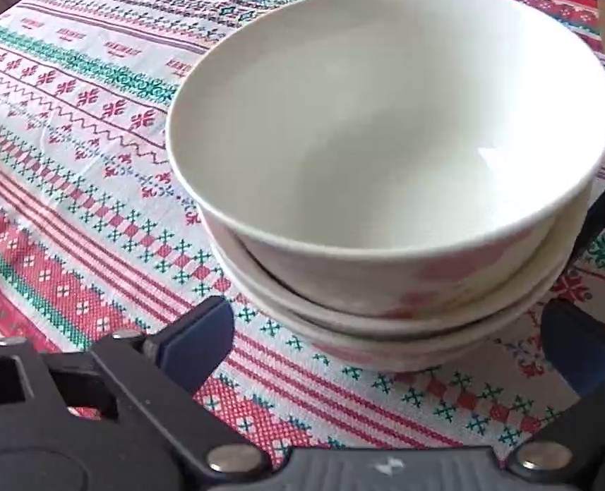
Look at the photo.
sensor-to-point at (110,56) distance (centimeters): 33.2
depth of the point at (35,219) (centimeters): 24.1
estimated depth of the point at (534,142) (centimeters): 14.1
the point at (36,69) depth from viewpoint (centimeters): 33.9
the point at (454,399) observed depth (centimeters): 16.4
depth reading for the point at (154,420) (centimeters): 7.7
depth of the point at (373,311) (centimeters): 11.3
